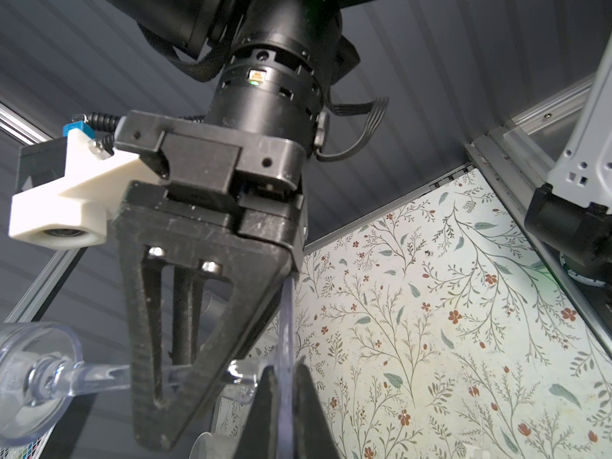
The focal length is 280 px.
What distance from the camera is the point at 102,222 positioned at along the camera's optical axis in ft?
0.453

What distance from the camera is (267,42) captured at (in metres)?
0.128

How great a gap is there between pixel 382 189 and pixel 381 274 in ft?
0.718

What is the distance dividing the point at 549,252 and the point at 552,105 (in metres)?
0.305

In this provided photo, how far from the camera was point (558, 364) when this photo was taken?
0.366 meters

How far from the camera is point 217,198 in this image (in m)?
0.099

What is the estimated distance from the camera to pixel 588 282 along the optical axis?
377 mm

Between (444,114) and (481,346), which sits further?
(444,114)

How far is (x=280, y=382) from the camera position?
8.4cm

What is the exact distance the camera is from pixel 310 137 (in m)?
0.138

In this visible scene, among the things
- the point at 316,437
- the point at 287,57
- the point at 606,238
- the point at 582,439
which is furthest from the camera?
the point at 582,439

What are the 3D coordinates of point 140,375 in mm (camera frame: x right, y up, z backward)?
(-66, -54, -105)

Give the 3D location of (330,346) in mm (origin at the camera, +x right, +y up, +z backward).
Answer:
(46, -221, -570)

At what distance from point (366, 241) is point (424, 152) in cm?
22.4

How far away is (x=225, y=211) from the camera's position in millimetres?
106

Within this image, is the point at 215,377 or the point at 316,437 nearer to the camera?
the point at 316,437

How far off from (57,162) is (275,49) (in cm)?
11.6

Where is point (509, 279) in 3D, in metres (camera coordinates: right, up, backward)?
(0.303, -0.070, -0.443)

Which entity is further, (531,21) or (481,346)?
(531,21)

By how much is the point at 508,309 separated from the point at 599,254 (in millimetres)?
141

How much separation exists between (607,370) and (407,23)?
508mm

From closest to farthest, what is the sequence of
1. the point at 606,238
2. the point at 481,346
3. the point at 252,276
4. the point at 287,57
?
the point at 252,276
the point at 287,57
the point at 606,238
the point at 481,346

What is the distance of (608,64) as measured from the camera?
249mm
